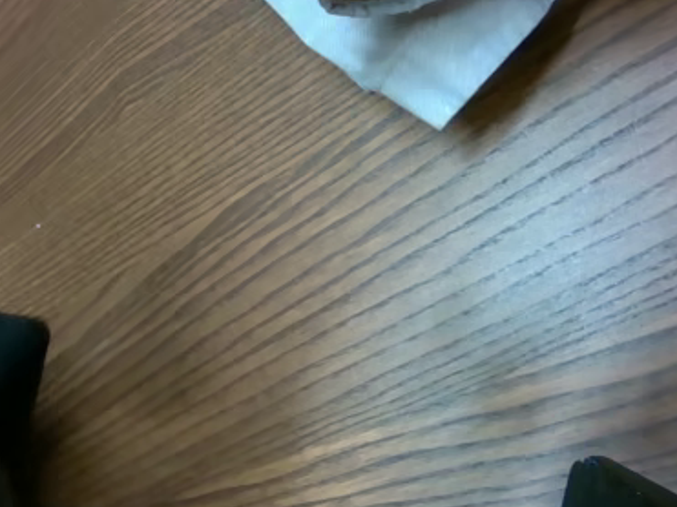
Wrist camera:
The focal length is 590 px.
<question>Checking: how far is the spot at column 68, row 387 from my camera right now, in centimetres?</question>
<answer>32.2 cm</answer>
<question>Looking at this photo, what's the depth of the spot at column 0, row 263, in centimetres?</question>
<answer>35.2 cm</answer>
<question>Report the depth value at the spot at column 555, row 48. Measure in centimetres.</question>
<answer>22.9 cm</answer>
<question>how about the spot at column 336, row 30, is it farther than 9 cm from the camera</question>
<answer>Yes</answer>
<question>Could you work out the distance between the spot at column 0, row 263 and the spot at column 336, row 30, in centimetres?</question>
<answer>26.6 cm</answer>
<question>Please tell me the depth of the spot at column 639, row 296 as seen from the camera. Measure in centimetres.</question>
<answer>21.3 cm</answer>
